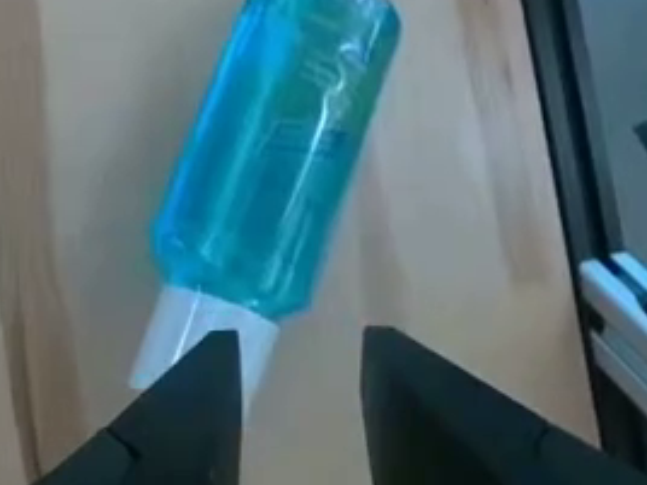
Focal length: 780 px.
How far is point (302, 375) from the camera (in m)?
0.161
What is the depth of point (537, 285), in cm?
19.1
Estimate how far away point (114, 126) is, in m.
0.148
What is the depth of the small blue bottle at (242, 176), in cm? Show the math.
Real span ~ 3.0 cm
Edge pixels: (182, 156), (338, 209)
Apparent span = sqrt((338 - 182)**2 + (209 - 156)**2) = 165 px
Depth = focal length * real span / apparent span = 780 * 3.0 / 165 = 14.2 cm
